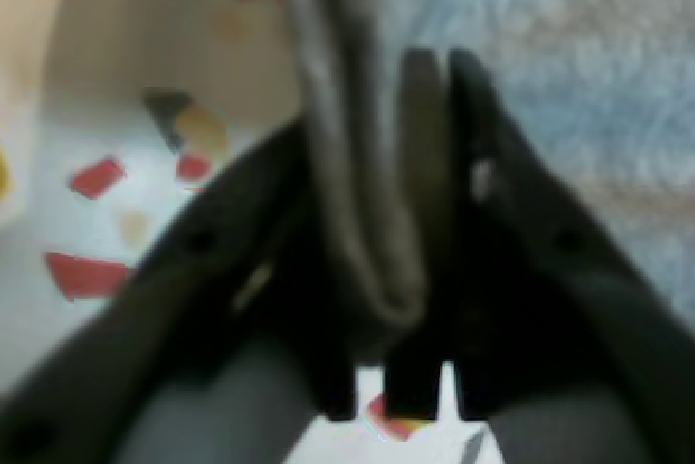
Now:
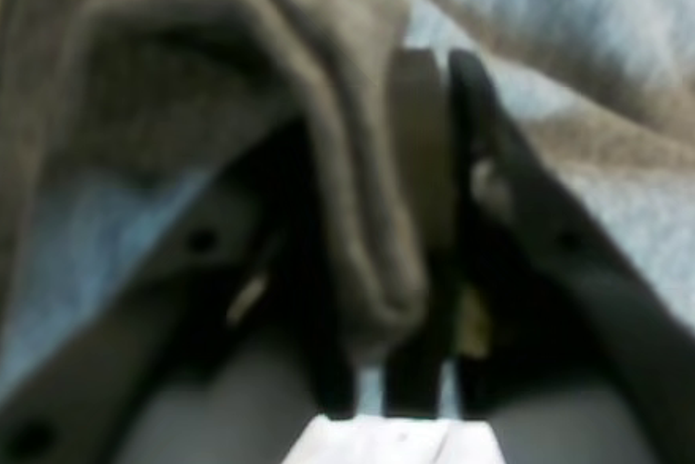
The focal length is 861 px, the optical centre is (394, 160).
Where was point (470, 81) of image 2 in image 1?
on the gripper
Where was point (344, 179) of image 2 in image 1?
on the gripper
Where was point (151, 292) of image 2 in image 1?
on the gripper
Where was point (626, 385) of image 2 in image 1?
on the gripper
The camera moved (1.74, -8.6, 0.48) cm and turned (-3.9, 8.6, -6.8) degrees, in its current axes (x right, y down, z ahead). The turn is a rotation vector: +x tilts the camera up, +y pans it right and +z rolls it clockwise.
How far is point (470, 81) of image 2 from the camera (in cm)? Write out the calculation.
Same point in image 1: it moves with the camera, so can't triangulate
Depth ≈ 11.4 cm
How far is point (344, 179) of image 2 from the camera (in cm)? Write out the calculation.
Same point in image 1: it moves with the camera, so can't triangulate
Depth ≈ 10.1 cm
